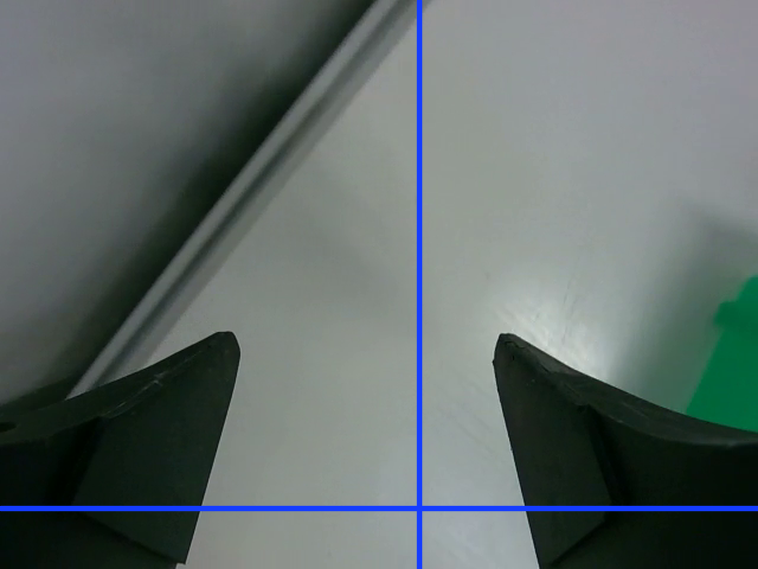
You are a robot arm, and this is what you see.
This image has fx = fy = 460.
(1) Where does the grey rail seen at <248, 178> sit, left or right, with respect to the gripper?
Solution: Pretty sure it's left.
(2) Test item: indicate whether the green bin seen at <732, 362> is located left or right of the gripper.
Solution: Hmm, right.
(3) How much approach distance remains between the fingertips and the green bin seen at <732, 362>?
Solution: Close to 1.8 inches.
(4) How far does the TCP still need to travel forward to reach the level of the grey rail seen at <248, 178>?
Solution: The grey rail seen at <248, 178>: 6.4 inches.
